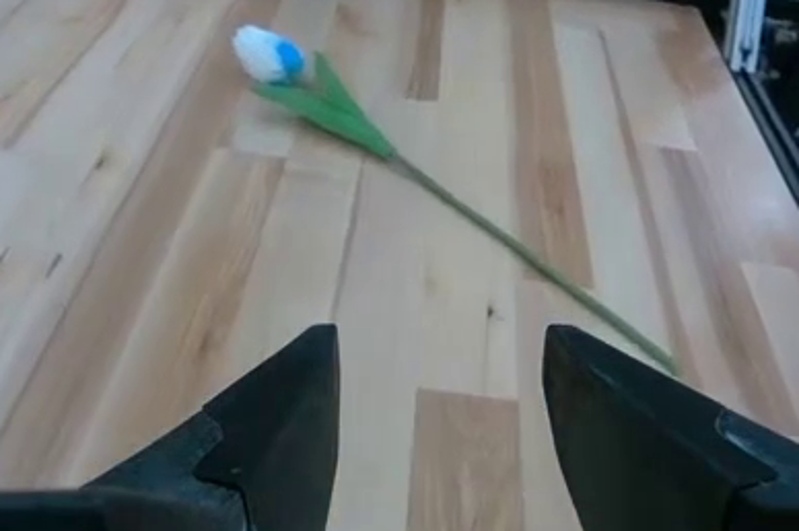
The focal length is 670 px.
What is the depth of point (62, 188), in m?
0.362
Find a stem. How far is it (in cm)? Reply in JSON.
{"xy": [400, 163], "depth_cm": 40.7}
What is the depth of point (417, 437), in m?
0.282
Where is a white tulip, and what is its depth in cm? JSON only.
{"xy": [272, 58], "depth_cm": 43.8}
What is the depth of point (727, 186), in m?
0.427
